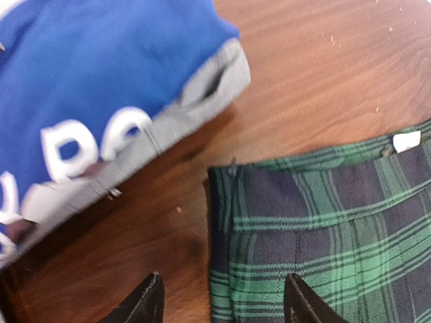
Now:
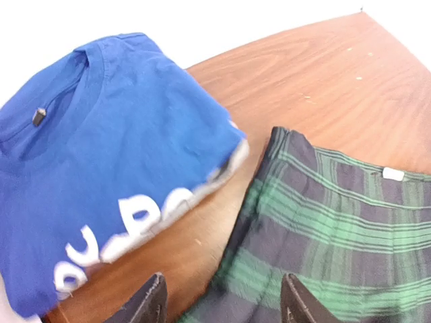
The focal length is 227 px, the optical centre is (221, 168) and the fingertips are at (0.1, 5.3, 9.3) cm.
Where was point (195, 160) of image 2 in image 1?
[156, 64]
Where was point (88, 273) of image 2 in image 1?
[11, 234]
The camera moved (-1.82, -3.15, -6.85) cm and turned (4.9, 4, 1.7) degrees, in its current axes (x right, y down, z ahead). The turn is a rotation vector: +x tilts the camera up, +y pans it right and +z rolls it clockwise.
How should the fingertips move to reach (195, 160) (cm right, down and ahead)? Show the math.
Match in image 1: (156, 64)
Lens distortion: too large to triangulate
Estimated depth ≈ 16.1 cm
Right of the camera = (x − centre x) × depth / focal length = (195 − 221) × 16.1 / 227 = -1.8 cm
Down from the camera = (y − centre y) × depth / focal length = (160 − 168) × 16.1 / 227 = -0.6 cm
From the fingertips = (right, down, depth) − fingertips = (-1.8, -0.6, 16.1) − (0.1, 5.3, 9.3) = (-1.9, -5.9, 6.8) cm
Between the fingers? no
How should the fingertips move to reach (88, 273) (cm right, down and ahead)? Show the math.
Match in image 1: (11, 234)
Lens distortion: too large to triangulate
Estimated depth ≈ 14.4 cm
Right of the camera ≈ -10.4 cm
Down from the camera ≈ 8.2 cm
From the fingertips = (right, down, depth) − fingertips = (-10.4, 8.2, 14.4) − (0.1, 5.3, 9.3) = (-10.5, 2.9, 5.1) cm
Between the fingers? no
